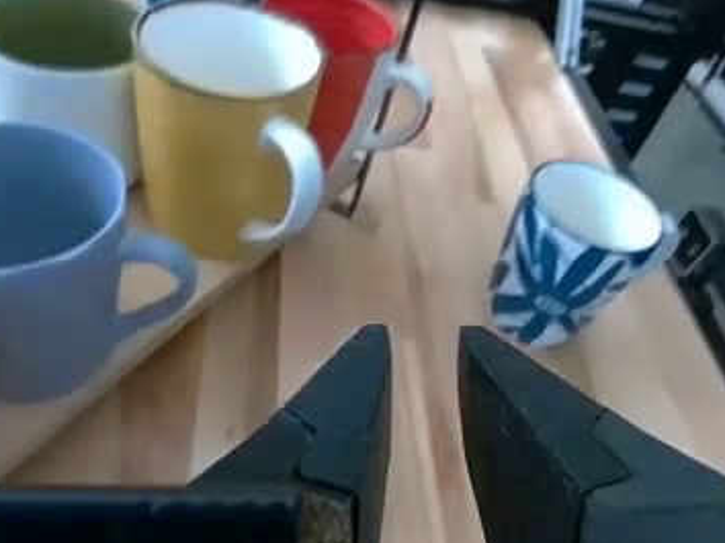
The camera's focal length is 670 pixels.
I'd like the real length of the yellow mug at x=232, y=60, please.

The overall length of the yellow mug at x=232, y=60 works out to 5 inches.

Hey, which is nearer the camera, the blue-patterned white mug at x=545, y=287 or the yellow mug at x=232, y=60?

When the blue-patterned white mug at x=545, y=287 and the yellow mug at x=232, y=60 are compared by distance to the camera, the closer is the yellow mug.

